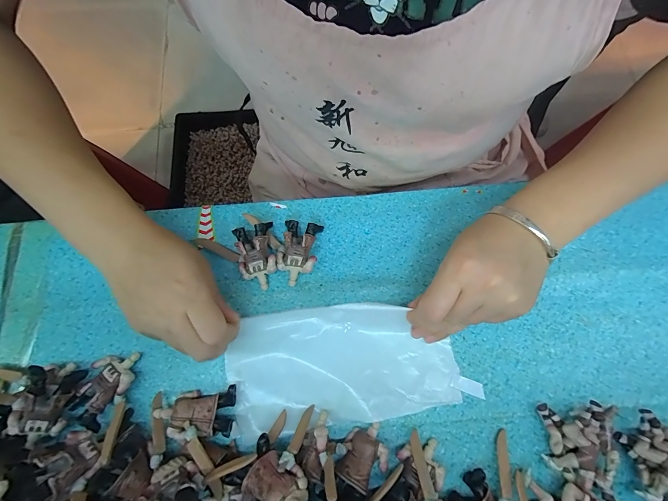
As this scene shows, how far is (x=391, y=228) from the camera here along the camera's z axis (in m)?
0.317

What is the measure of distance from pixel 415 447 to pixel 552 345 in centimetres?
14.9

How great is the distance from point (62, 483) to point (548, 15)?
0.407m

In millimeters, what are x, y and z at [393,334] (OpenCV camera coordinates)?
(53, 75, 290)

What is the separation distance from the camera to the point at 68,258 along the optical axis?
30.6 cm

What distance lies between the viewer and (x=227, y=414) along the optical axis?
270mm

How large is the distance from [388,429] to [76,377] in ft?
0.848

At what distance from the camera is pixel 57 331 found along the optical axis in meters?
0.289

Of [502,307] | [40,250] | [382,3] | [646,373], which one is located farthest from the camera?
[40,250]

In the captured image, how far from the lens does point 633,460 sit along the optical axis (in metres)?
0.247

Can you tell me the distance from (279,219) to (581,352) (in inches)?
11.68

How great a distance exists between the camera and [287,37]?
0.194m

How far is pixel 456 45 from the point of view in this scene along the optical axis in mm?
179

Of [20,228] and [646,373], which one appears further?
[20,228]

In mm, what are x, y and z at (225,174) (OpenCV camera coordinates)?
(-362, -255, 1086)

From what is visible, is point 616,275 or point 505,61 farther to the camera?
point 616,275

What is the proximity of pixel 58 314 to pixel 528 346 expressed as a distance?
1.377 ft

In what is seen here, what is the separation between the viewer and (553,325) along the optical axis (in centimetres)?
28.8

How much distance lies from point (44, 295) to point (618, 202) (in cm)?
48.3

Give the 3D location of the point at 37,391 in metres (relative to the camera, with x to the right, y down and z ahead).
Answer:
(-0.225, 0.107, 0.246)

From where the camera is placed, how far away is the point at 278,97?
0.796 ft

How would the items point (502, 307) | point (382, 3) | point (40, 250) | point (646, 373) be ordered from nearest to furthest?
point (382, 3)
point (502, 307)
point (646, 373)
point (40, 250)

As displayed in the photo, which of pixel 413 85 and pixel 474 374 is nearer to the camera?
pixel 413 85
